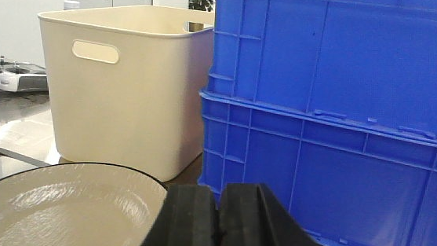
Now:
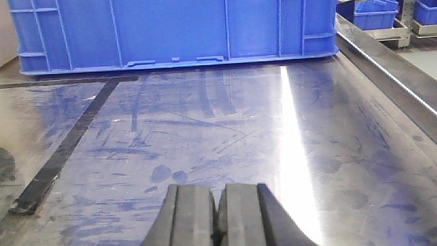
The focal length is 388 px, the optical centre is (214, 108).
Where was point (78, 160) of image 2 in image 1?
out of view
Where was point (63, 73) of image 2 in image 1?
hidden
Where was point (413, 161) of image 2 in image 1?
out of view
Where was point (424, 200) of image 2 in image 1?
out of view
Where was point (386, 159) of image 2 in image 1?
out of view
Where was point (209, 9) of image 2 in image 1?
[394, 212]
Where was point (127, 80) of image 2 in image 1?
out of view
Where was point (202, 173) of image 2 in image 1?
out of view
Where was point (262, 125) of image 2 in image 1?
out of view
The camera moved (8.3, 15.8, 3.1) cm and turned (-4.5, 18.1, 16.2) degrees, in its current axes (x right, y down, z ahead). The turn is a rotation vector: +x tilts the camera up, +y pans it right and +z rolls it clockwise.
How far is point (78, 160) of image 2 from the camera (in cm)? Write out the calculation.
Same point in image 1: out of view, so can't triangulate
Depth ≈ 31.5 cm
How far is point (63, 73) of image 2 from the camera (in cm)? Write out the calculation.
Same point in image 1: hidden, so can't triangulate
Depth ≈ 51.0 cm
